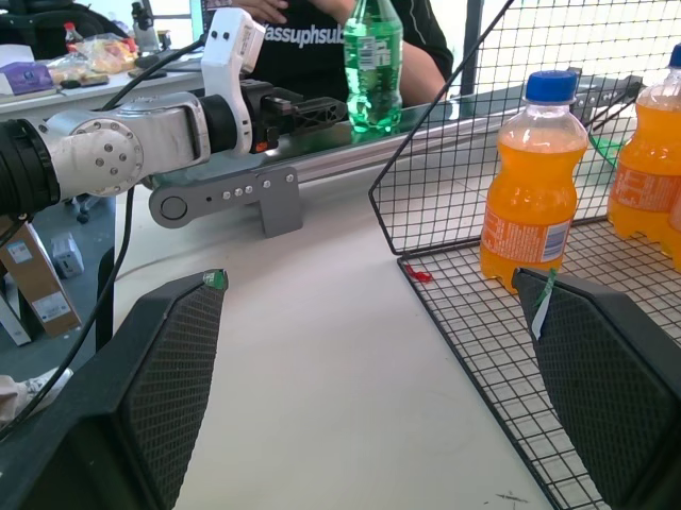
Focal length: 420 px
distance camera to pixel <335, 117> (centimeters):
44.9
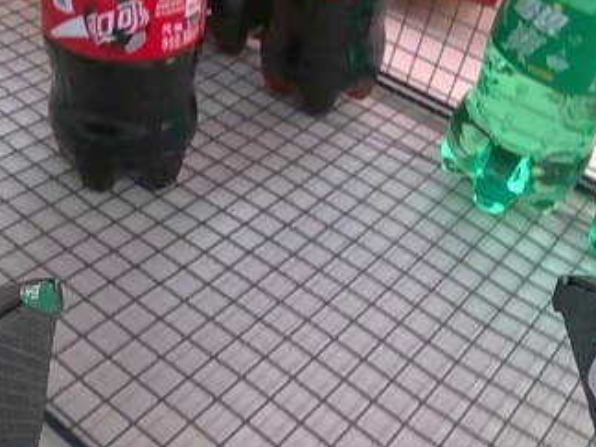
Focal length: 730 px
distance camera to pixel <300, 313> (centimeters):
28.0
